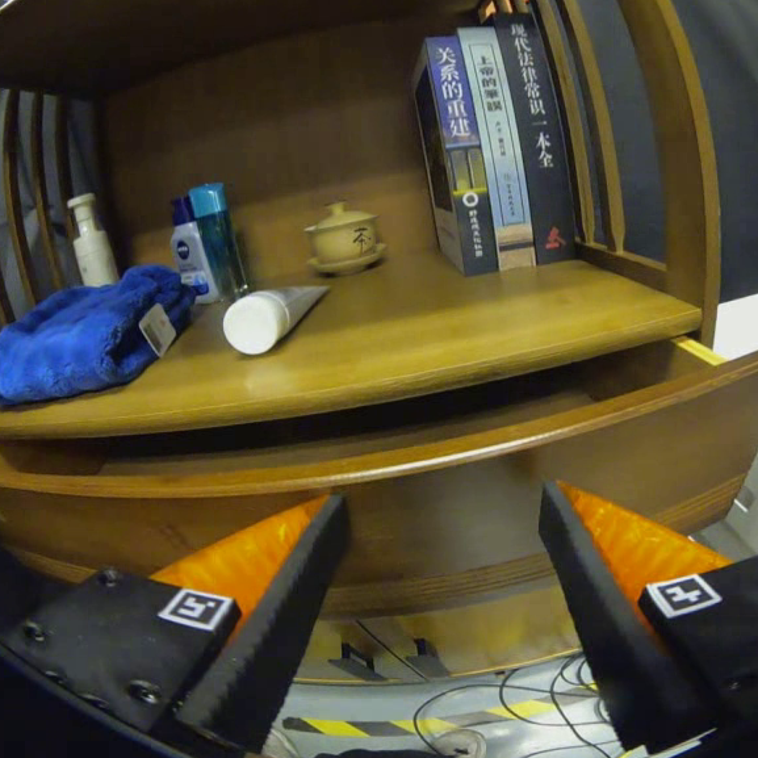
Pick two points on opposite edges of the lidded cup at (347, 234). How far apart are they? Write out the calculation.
Real span ≈ 7.6 cm
Opposite edges: (309, 240), (378, 230)
Span in the image = √((378 - 309)² + (240 - 230)²) = 70 px
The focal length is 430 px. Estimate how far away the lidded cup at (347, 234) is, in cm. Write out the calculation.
Depth = focal length · real span / span in the image = 430 · 7.6 / 70 = 46.7 cm
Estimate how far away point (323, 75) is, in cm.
45.5
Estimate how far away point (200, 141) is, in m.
0.46
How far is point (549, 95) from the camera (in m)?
0.31
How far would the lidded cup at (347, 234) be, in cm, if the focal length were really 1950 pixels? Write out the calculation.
Depth = focal length · real span / span in the image = 1950 · 7.6 / 70 = 211.7 cm
